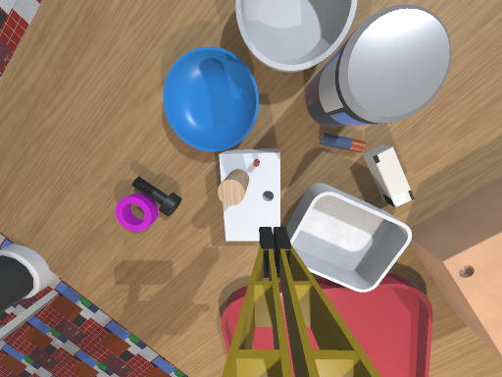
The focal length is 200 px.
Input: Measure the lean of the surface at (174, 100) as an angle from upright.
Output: Around 40 deg
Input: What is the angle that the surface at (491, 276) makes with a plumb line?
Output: Around 90 deg
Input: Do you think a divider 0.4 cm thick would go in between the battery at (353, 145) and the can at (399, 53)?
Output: Yes
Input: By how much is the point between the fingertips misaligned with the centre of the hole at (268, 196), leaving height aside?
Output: Around 0.6 cm
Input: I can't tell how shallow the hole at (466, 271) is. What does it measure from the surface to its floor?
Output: Around 0.6 cm
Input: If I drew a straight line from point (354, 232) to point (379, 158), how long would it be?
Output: Around 10.5 cm
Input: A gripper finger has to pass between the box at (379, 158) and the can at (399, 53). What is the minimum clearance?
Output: Around 4.5 cm
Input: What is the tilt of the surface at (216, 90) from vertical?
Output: Around 90 deg
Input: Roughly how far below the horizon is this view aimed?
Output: Around 74 deg
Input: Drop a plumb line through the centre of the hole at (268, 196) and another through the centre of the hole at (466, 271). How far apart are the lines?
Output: Around 22.3 cm
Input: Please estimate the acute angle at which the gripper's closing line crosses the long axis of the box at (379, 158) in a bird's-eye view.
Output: Around 61 deg
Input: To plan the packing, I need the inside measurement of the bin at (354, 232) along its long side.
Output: Around 11.7 cm
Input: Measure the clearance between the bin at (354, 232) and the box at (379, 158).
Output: Around 1.1 cm
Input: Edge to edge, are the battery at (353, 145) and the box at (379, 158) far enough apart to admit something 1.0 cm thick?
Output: No
